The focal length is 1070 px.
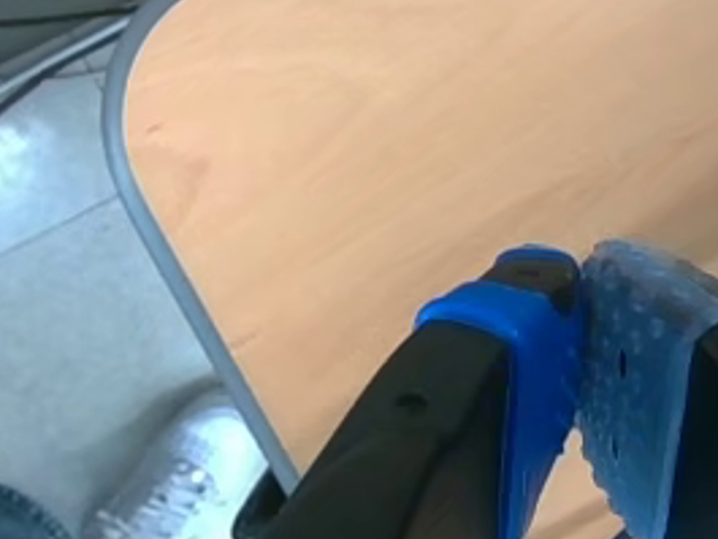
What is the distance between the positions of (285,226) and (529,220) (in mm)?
81

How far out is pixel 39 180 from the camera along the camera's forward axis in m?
1.123

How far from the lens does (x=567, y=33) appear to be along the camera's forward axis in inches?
13.33

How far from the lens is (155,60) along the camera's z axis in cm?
34.5

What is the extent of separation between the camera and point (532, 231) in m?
0.353

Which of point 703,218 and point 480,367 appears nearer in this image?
point 480,367

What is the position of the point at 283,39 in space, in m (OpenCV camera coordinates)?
(-0.023, -0.073, 0.342)

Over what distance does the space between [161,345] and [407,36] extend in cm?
86.2

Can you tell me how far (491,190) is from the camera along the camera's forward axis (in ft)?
1.150

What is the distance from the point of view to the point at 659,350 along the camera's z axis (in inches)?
4.17

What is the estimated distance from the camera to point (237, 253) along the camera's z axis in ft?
1.175

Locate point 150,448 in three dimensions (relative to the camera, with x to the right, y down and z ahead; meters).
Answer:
(-0.219, 0.191, 1.173)

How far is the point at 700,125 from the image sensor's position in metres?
0.343

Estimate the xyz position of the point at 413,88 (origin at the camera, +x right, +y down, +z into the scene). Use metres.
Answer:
(0.018, -0.059, 0.344)

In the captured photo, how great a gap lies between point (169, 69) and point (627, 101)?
148 mm

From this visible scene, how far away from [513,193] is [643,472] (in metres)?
0.245

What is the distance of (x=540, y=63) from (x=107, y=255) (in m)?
0.860

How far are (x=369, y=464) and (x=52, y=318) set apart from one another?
111.7 centimetres

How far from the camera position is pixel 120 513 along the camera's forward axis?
1.147 metres

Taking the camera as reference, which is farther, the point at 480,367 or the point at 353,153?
the point at 353,153
